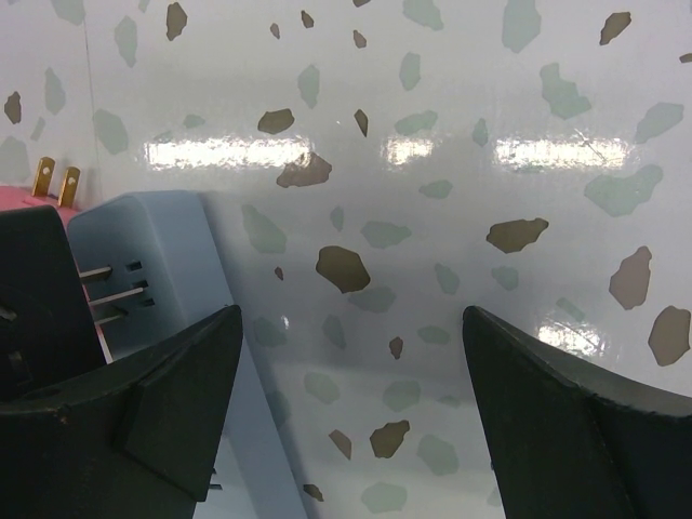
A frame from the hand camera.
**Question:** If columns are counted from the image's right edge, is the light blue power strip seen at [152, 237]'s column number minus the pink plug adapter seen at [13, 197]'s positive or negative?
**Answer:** negative

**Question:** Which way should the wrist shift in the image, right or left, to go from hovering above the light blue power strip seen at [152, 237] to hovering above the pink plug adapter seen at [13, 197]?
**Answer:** left

